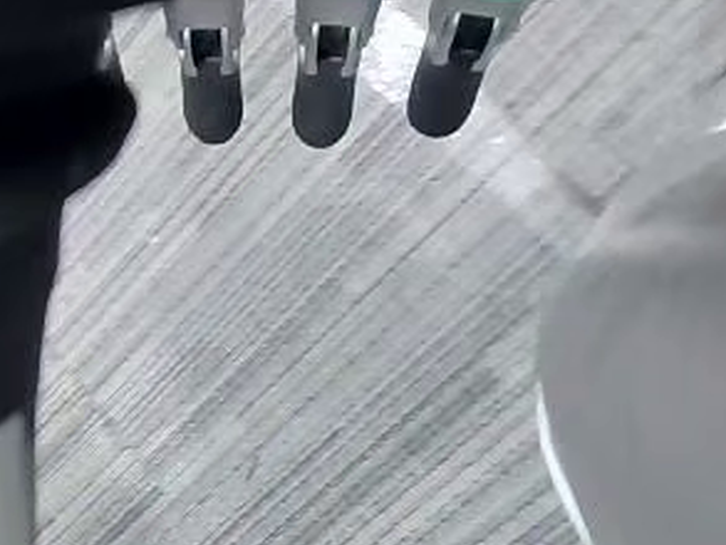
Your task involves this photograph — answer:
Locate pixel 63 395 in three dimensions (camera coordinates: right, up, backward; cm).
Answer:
(-27.1, -11.3, -64.6)

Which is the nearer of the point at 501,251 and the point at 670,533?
the point at 670,533

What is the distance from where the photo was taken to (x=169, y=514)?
0.63 meters

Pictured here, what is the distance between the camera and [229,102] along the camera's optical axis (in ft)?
0.55

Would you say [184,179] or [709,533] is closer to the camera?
[709,533]

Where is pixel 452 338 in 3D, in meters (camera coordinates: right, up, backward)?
(0.064, -0.050, -0.593)

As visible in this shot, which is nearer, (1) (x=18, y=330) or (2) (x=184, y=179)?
(1) (x=18, y=330)

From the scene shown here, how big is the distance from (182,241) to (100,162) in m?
0.58

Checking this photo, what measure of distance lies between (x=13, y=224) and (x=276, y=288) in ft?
1.83

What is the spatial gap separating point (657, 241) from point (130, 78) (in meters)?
0.52

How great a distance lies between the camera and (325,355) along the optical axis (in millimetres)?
608

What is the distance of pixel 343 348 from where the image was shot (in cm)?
60.7

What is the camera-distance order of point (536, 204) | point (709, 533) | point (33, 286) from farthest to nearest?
point (536, 204)
point (709, 533)
point (33, 286)

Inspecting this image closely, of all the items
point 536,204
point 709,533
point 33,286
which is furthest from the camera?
point 536,204

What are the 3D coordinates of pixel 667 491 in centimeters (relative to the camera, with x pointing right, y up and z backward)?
(7.5, -5.5, -21.0)

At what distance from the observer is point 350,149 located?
60.5 cm

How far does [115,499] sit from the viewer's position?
639 millimetres

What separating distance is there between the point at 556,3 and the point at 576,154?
0.361ft

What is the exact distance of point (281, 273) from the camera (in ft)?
2.01

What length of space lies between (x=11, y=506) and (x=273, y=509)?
56.9 centimetres

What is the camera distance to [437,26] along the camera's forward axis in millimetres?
147

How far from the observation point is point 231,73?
16.2cm

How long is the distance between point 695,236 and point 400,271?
0.39 metres
